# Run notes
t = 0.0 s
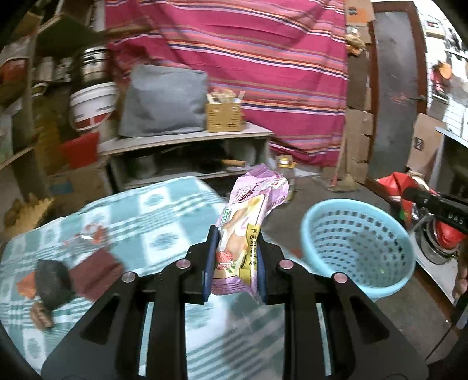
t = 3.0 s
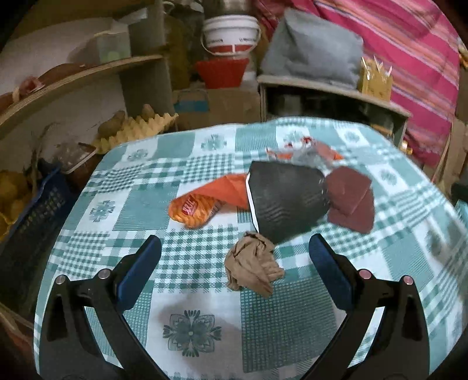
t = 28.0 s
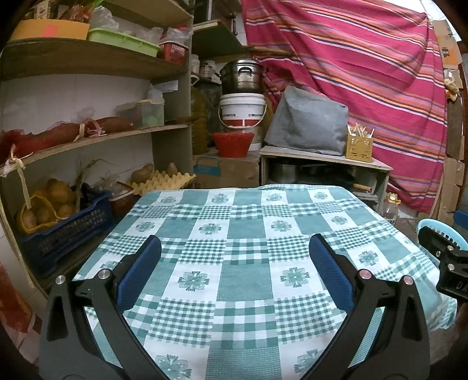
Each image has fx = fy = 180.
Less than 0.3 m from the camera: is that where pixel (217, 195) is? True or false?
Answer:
False.
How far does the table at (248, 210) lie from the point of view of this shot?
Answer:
0.470 m.
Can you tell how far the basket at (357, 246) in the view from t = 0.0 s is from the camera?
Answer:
0.364 m.
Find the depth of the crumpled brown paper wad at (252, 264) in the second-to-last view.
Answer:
0.123 m.
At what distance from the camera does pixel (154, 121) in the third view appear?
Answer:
0.697 m.
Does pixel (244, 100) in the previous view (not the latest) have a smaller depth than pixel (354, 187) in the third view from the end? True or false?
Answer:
True.
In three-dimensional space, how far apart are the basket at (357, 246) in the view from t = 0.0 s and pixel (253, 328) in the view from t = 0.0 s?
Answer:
0.356 m.
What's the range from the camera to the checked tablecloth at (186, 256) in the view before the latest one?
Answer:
0.164 m.
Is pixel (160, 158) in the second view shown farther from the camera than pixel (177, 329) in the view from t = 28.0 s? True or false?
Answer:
True.
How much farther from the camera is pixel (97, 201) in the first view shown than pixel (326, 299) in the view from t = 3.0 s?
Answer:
0.246 m.
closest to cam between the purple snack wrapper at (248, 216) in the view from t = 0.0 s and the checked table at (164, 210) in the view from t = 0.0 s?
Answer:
The purple snack wrapper.
